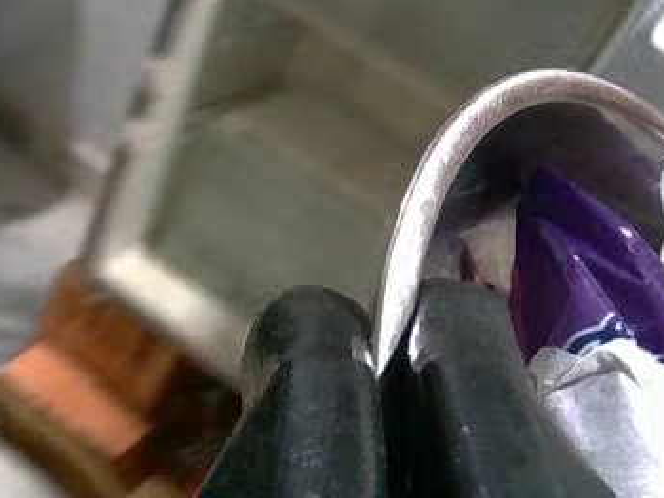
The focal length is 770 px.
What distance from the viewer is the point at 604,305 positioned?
0.389ft

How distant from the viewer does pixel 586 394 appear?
10.6cm

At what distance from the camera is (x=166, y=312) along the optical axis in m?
0.96

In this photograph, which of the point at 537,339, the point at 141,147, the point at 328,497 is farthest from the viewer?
the point at 141,147

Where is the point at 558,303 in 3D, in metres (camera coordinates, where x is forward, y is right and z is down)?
(0.120, 0.035, 0.008)

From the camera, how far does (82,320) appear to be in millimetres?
1019

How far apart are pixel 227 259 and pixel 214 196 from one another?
0.08m

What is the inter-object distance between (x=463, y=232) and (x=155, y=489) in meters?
0.98

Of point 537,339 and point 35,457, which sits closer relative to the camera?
point 537,339

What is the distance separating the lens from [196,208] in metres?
0.97

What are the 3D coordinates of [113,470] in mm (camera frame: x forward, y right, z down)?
(971, -279, 283)

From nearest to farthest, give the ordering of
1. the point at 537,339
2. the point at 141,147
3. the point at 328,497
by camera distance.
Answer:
the point at 328,497
the point at 537,339
the point at 141,147

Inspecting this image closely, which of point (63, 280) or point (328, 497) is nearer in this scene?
point (328, 497)

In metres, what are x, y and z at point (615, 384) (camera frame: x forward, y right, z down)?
(0.106, 0.039, 0.019)

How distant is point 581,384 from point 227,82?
0.89 meters

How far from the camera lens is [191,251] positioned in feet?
3.27

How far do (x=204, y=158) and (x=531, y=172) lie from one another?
2.718 ft

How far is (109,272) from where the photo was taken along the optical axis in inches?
37.82

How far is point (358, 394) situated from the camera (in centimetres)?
6.8

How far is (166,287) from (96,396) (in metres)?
0.18

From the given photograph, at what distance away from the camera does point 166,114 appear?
2.884ft

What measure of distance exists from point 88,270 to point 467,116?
904 millimetres

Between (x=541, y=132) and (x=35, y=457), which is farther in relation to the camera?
(x=35, y=457)
